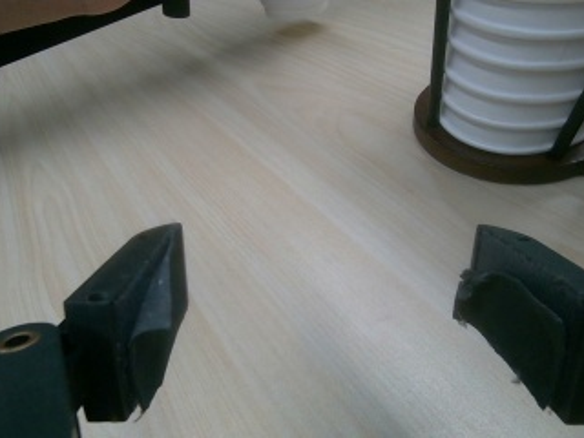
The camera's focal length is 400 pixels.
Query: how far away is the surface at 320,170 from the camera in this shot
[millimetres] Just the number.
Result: 241
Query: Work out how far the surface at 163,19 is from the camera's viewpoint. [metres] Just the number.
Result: 0.459
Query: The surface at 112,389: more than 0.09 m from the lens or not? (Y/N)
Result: N
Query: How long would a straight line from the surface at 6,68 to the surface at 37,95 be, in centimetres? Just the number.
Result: 10.4
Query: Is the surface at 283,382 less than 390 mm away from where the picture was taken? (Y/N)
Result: Y
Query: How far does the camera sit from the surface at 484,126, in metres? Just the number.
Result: 0.203
